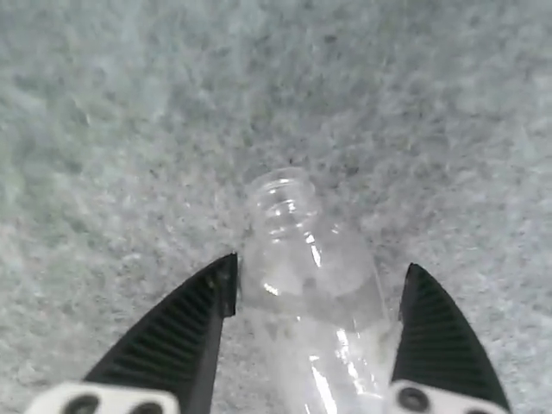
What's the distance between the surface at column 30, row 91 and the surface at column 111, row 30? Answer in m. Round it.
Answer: About 0.03 meters.
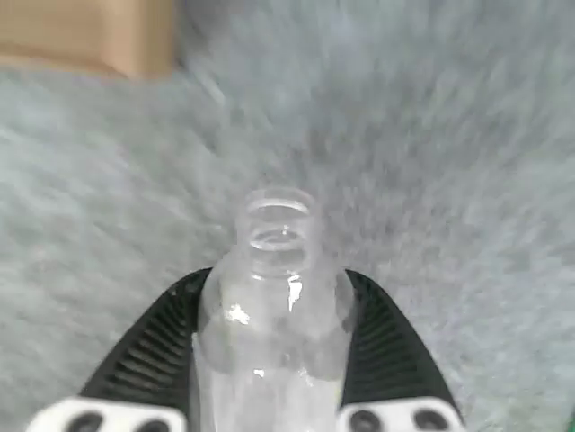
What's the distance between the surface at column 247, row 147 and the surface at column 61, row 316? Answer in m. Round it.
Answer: About 0.12 meters.
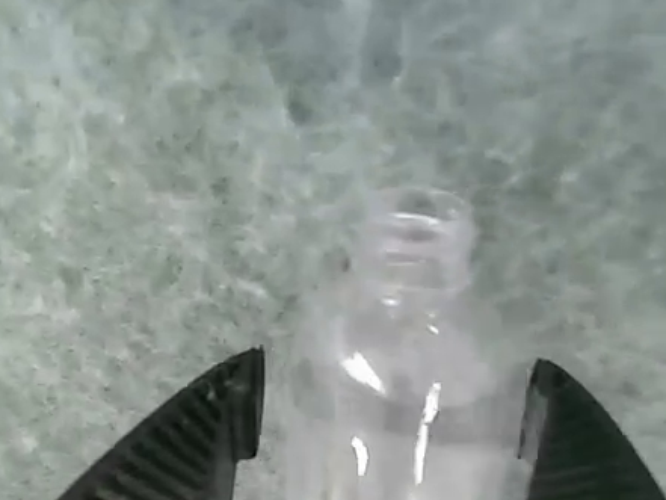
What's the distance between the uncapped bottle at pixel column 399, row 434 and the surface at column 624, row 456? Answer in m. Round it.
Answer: About 0.06 meters.
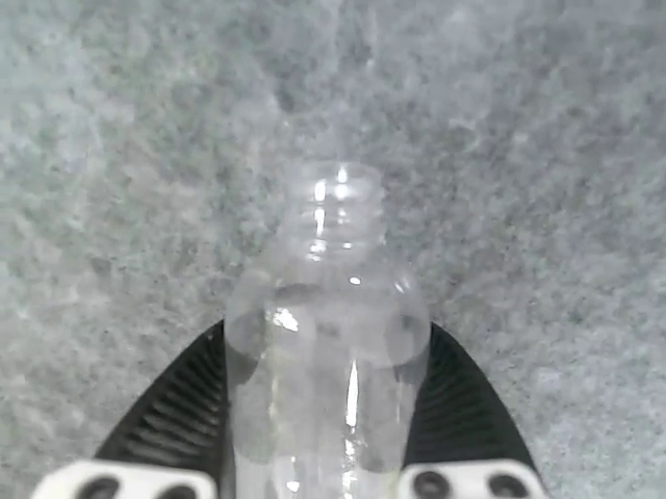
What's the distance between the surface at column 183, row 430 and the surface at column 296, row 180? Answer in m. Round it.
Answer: About 0.06 meters.
